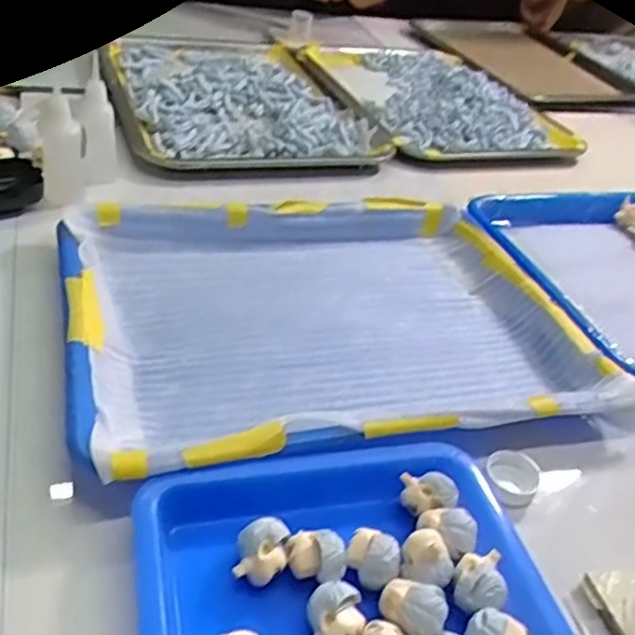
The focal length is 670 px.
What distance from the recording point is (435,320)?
48.5cm

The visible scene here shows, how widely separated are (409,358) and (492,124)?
1.427ft

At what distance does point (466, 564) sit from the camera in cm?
30.8

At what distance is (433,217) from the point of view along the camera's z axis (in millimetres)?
576

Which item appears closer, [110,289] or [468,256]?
[110,289]

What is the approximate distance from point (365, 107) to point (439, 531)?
1.894 ft

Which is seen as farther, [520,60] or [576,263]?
[520,60]

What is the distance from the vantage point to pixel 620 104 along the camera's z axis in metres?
0.933

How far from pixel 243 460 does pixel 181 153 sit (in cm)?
38.5

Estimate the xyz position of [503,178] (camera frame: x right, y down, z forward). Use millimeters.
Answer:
(210, -158, 756)

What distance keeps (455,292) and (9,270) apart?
32.6 cm

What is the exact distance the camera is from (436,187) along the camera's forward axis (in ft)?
2.278

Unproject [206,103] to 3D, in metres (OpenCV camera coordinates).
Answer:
(-0.120, -0.231, 0.723)

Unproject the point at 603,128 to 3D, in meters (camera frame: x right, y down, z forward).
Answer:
(0.385, -0.255, 0.899)

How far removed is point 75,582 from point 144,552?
0.128 ft

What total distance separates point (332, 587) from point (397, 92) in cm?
69.7

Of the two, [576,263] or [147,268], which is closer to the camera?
[147,268]

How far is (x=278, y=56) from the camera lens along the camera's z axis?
86.9cm

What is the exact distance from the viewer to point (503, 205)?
607 mm

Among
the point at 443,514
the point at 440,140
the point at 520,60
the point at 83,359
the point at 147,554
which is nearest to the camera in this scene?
the point at 147,554

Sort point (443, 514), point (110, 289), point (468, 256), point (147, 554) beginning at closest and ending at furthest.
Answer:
point (147, 554) < point (443, 514) < point (110, 289) < point (468, 256)

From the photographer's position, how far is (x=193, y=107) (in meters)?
0.707

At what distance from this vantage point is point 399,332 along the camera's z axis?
463 millimetres
